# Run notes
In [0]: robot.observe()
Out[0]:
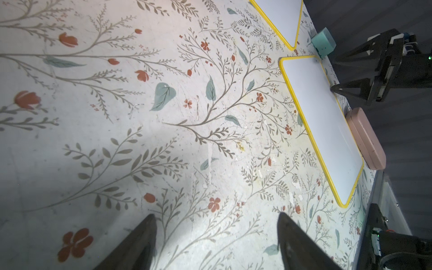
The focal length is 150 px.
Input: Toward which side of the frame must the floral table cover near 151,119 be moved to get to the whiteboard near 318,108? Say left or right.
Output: right
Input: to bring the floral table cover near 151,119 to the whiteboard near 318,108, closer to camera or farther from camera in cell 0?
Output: farther
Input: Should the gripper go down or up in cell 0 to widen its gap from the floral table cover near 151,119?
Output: down
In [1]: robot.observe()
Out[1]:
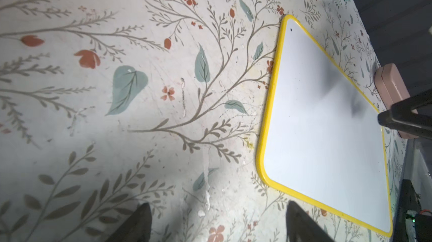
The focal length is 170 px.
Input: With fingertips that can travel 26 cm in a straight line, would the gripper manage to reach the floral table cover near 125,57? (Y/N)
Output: Y
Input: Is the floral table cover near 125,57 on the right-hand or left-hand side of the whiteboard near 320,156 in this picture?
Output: left
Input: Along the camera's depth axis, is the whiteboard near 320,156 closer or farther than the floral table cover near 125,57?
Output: farther
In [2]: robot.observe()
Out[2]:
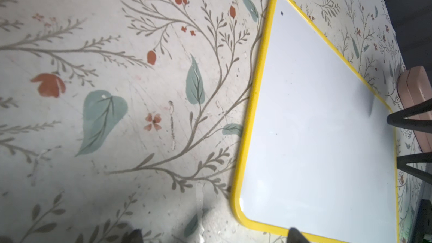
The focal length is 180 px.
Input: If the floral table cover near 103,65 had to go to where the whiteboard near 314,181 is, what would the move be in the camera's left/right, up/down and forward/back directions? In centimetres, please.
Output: 15.8 cm to the right, 7.8 cm down and 8.1 cm forward
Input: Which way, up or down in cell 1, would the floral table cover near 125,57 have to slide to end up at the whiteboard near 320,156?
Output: down
